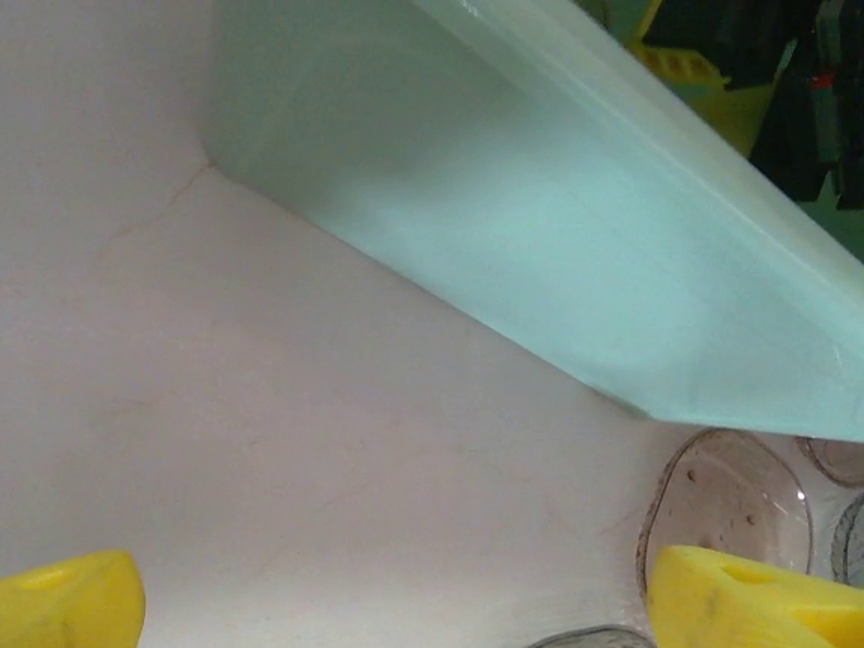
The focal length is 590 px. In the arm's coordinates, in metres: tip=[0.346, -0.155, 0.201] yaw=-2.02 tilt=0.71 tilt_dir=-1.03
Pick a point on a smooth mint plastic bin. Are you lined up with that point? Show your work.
Smooth mint plastic bin: at (482, 143)
Going straight down, the gripper lands at: (218, 487)
Error right in the picture ≈ 0.039 m
Error up in the picture ≈ 0.094 m
Picture right, in the arm's axes = (cos(yaw), sin(yaw)) = (cos(-2.02), sin(-2.02)) = (-0.434, -0.901)
Picture up, in the arm's axes = (-sin(yaw), cos(yaw)) = (0.901, -0.434)
Move = error right × picture right + error up × picture up = 0.039 × (-0.434, -0.901) + 0.094 × (0.901, -0.434) = (0.068, -0.076) m
Goal = tip + move = (0.346, -0.155) + (0.068, -0.076) = (0.414, -0.231) m
Distance to move = √(0.068² + (-0.076)²) = 0.102 m
Lined up (within 0.02 m)? 0.102 ≥ 0.02, so no
